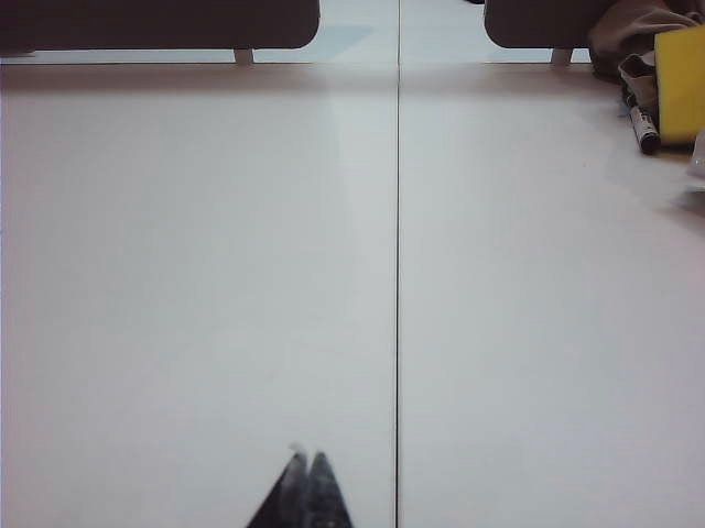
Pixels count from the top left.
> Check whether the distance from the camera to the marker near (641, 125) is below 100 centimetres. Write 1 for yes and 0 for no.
1
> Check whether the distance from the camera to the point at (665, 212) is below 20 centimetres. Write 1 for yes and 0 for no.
0
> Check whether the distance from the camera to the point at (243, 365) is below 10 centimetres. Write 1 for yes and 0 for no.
0
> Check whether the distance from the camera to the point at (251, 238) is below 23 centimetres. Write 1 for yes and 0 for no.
0
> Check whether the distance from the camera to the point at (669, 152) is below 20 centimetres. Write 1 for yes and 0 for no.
0
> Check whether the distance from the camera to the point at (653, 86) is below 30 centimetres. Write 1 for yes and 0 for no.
0
